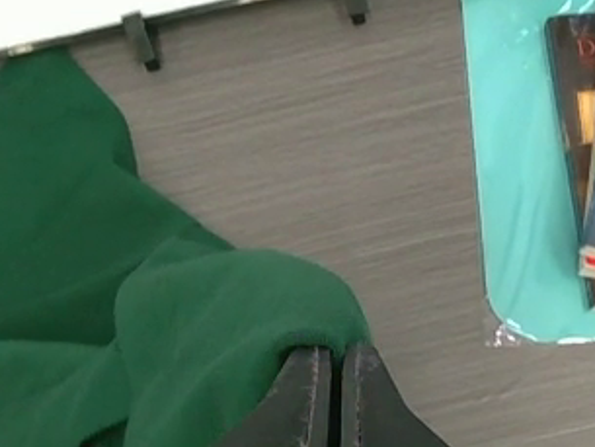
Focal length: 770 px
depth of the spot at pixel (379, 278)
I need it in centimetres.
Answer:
It's about 47.0 centimetres away.
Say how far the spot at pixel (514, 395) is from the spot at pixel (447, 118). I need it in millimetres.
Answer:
The distance is about 183 millimetres.
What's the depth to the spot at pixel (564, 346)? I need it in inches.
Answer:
17.5 inches from the camera.
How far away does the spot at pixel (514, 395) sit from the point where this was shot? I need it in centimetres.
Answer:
Its depth is about 43.7 centimetres.
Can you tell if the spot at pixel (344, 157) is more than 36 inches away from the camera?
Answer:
No
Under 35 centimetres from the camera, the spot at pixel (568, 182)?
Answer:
No
